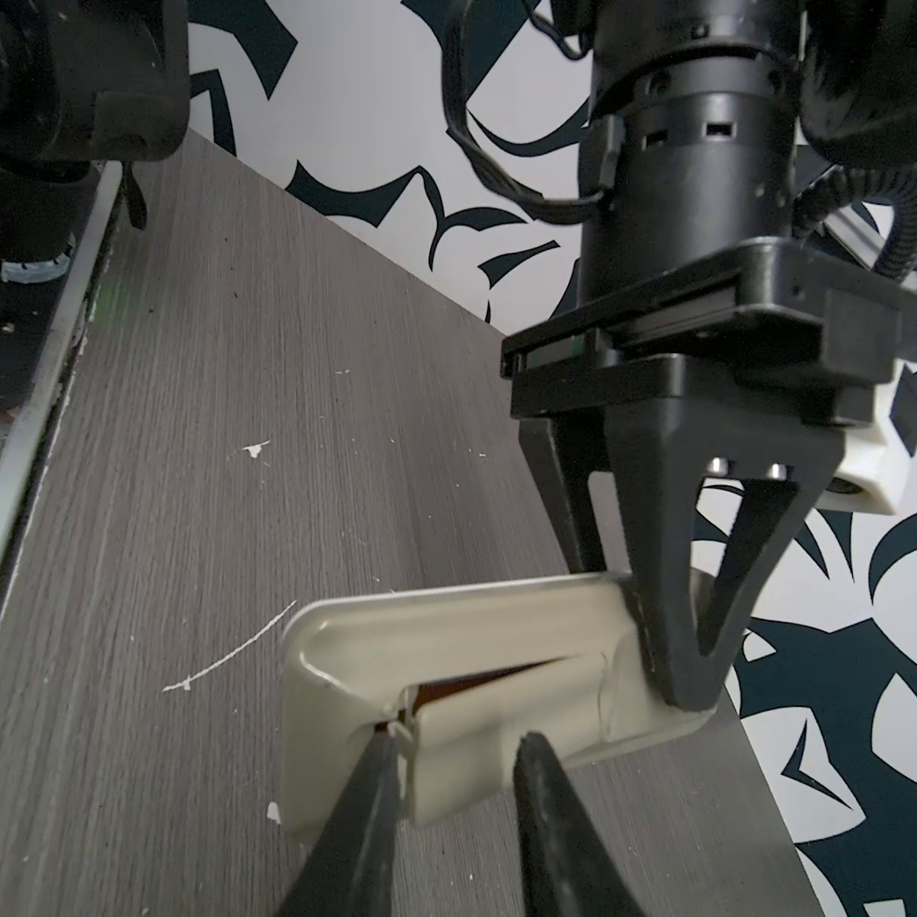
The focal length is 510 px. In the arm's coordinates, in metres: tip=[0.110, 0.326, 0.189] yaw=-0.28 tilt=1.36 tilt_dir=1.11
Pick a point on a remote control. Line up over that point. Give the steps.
Remote control: pixel (476, 635)
Going straight down, the gripper lands at: (455, 757)
Offset right in the image ≈ -0.001 m
Offset up in the image ≈ 0.018 m
Image right, in the arm's axes = (cos(yaw), sin(yaw)) = (cos(-0.28), sin(-0.28)) = (0.961, -0.276)
Image up, in the arm's axes = (-sin(yaw), cos(yaw)) = (0.276, 0.961)
Move = offset right × image right + offset up × image up = -0.001 × (0.961, -0.276) + 0.018 × (0.276, 0.961) = (0.004, 0.018) m
Target = tip + move = (0.110, 0.326) + (0.004, 0.018) = (0.114, 0.344) m
Distance to move = √(0.004² + 0.018²) = 0.018 m
Already lined up (within 0.02 m)? 0.018 < 0.02, so yes
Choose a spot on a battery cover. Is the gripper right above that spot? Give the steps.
Battery cover: pixel (499, 708)
Going straight down, the gripper lands at: (455, 757)
Offset right in the image ≈ 0.008 m
Offset up in the image ≈ 0.009 m
Image right, in the arm's axes = (cos(yaw), sin(yaw)) = (cos(-0.28), sin(-0.28)) = (0.961, -0.276)
Image up, in the arm's axes = (-sin(yaw), cos(yaw)) = (0.276, 0.961)
Move = offset right × image right + offset up × image up = 0.008 × (0.961, -0.276) + 0.009 × (0.276, 0.961) = (0.010, 0.006) m
Target = tip + move = (0.110, 0.326) + (0.010, 0.006) = (0.120, 0.332) m
Distance to move = √(0.010² + 0.006²) = 0.012 m
Lined up (within 0.02 m)? 0.012 < 0.02, so yes
